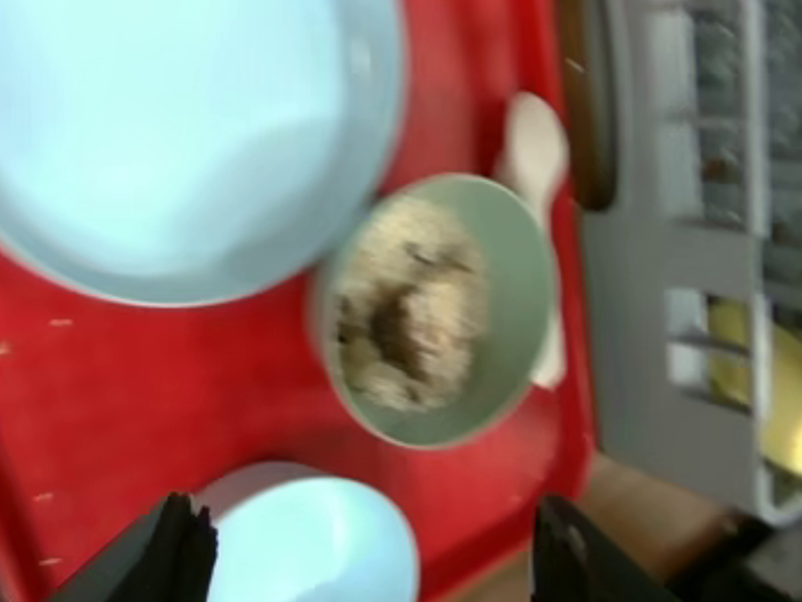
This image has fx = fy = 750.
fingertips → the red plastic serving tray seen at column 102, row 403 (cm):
23.1
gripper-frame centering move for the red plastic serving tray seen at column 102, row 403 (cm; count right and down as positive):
[-10.7, 10.8]
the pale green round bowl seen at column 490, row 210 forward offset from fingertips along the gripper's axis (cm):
24.8
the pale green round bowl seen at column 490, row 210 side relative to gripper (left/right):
right
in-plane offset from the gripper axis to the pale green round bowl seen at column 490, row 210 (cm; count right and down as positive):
[5.5, 5.4]
